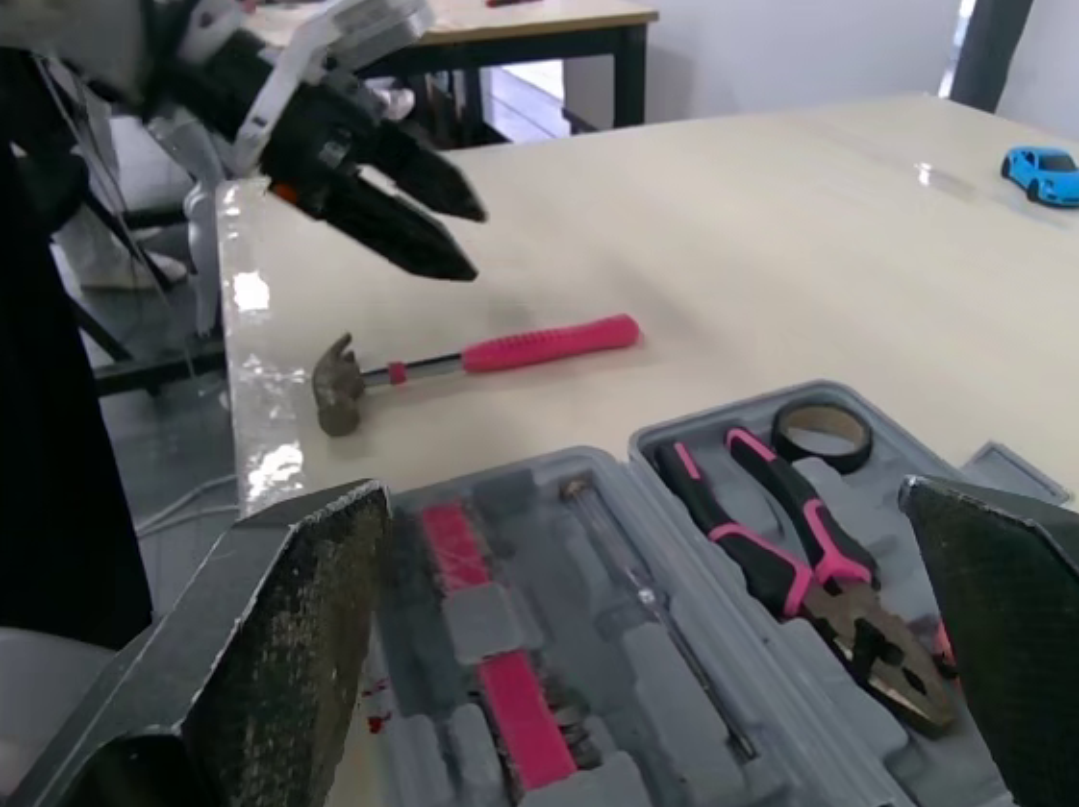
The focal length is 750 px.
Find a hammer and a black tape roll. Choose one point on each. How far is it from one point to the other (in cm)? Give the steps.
Hammer: at (339, 381), depth ≈ 37.6 cm
Black tape roll: at (824, 417), depth ≈ 34.7 cm
Gap across the image ≈ 23.5 cm
Depth gap = 37.6 - 34.7 = 2.9 cm
Straight-line distance = sqrt(gap across the image^2 + depth gap^2) = sqrt(23.5^2 + 2.9^2) = 23.7 cm
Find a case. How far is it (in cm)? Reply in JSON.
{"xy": [737, 798], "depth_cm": 21.1}
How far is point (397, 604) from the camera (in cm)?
26.9
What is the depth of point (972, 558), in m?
0.09
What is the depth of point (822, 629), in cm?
25.4
